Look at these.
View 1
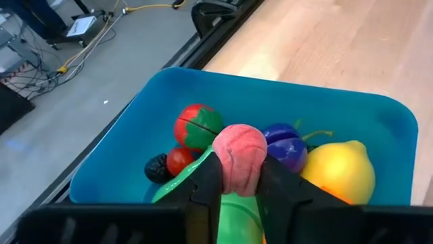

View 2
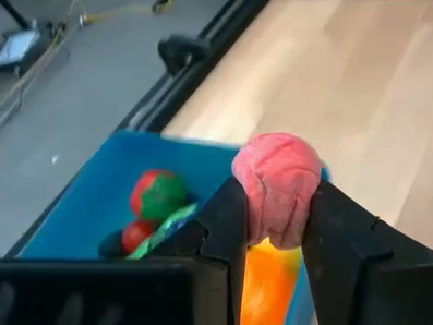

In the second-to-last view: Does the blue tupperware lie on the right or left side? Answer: Right
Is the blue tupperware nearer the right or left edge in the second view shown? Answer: Left
